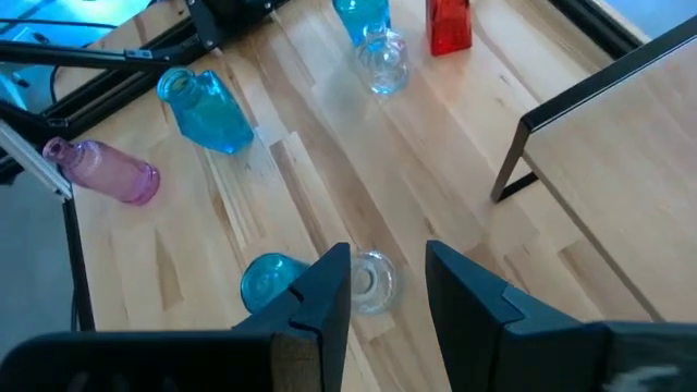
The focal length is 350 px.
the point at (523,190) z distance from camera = 38.3 centimeters
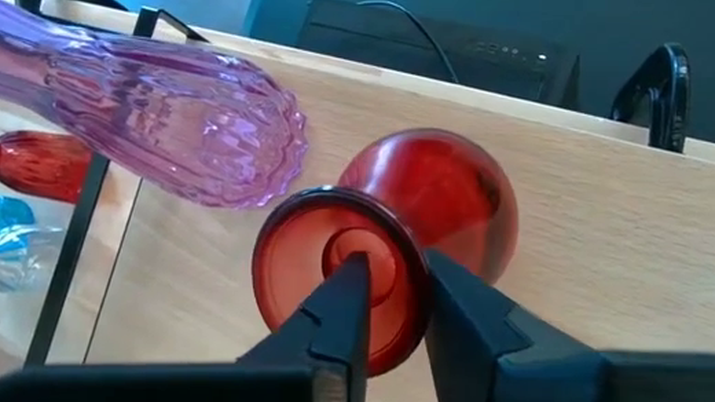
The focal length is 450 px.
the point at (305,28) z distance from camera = 79.9 centimeters
